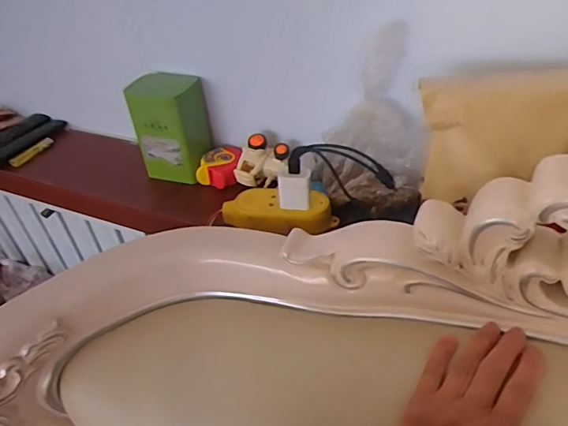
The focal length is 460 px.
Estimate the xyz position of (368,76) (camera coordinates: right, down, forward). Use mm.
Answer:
(91, -148, 501)

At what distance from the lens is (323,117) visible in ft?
2.19

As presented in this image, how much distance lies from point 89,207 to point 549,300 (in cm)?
60.1

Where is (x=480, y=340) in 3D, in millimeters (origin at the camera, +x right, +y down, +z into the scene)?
(163, 106, 386)

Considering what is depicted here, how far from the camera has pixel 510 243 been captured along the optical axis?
0.35 m

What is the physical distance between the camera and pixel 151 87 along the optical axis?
0.61 meters

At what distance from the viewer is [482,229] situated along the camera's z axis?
14.05 inches

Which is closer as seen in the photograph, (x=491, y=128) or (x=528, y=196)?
(x=528, y=196)

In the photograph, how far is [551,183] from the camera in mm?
325

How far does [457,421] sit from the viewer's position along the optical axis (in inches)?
13.74

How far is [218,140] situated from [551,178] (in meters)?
0.48

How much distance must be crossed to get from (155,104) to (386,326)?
407 millimetres

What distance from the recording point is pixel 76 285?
504mm

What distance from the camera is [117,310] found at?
0.53m

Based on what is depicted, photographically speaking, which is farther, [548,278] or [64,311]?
[64,311]

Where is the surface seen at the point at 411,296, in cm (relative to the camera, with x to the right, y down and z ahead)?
(12.0, 7.8, 43.5)

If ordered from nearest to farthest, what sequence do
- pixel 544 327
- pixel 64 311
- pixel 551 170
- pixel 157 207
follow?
pixel 551 170, pixel 544 327, pixel 64 311, pixel 157 207

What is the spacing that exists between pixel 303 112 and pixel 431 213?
318 mm

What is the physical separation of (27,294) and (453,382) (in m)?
0.43

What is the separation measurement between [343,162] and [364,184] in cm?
4.8

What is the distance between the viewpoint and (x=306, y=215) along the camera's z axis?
1.849 ft

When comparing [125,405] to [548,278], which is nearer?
[548,278]

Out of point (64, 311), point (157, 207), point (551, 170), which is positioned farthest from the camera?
point (157, 207)
